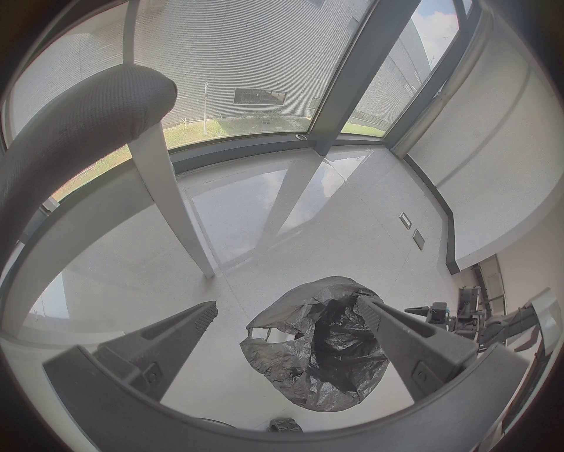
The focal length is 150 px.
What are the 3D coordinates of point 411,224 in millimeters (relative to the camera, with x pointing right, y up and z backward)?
(959, 21, -911)

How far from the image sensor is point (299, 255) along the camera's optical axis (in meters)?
0.523

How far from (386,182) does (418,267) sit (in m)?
0.698

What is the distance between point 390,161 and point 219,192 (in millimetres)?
1799

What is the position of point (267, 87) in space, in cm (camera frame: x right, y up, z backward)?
(-6.4, 59.2, -49.9)

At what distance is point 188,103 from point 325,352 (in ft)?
2.757

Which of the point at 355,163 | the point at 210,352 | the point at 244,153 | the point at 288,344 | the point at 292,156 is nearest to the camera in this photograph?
the point at 288,344

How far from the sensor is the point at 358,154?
1134 millimetres

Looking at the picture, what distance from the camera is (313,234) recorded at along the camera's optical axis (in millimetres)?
584

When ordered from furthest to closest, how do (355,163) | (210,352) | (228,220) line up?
(355,163)
(228,220)
(210,352)

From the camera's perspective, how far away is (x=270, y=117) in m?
0.651

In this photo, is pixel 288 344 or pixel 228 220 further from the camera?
pixel 228 220

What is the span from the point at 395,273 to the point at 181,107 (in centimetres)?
115.5

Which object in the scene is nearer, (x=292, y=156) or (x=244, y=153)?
(x=244, y=153)

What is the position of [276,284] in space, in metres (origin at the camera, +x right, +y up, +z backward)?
(-0.018, -0.177, -0.451)

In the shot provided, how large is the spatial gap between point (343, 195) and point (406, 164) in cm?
190.3

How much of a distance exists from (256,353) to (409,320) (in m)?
0.225

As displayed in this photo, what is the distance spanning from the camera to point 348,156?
1.027 meters

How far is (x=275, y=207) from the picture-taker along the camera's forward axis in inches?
23.19

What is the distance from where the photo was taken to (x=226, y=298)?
0.388 m

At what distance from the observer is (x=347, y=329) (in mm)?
256

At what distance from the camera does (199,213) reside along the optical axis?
1.574 feet
